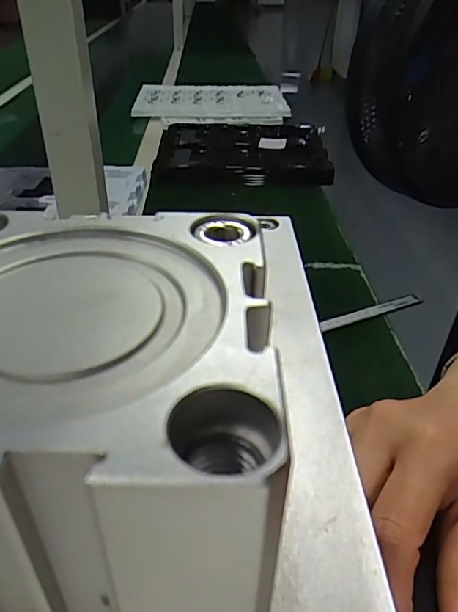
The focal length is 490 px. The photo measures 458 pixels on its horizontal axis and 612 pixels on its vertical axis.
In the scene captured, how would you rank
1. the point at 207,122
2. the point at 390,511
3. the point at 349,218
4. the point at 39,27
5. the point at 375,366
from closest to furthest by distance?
the point at 390,511, the point at 39,27, the point at 375,366, the point at 349,218, the point at 207,122

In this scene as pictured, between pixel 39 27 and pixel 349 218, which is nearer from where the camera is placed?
pixel 39 27

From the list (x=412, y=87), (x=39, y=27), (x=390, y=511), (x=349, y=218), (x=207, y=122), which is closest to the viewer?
(x=390, y=511)

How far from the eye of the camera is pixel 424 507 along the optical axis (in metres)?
0.179

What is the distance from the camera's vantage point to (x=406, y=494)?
0.590ft

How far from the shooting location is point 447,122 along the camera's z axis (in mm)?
589

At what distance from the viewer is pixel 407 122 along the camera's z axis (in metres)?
0.597

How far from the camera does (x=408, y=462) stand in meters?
0.187

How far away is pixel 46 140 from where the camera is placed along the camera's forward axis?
0.418m

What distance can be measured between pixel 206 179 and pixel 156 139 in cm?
31.6

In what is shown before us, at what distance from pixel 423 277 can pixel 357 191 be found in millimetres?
194

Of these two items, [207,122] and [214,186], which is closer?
[214,186]

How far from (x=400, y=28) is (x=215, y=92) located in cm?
87.5

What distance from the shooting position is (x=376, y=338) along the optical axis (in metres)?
0.516

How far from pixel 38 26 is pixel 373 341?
1.338 feet

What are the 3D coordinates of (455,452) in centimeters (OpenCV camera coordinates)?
(8.7, 5.6, 19.0)

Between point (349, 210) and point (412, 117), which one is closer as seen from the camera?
point (412, 117)

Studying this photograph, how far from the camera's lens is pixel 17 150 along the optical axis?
129.9cm

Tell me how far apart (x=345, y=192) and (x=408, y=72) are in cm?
27.1

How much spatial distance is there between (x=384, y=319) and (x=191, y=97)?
974 mm

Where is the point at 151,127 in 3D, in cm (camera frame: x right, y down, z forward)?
(-18.0, -41.4, 113.3)

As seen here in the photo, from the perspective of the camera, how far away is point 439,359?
76.1 cm

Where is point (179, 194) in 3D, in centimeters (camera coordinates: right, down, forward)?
(-9.1, -20.5, 89.6)
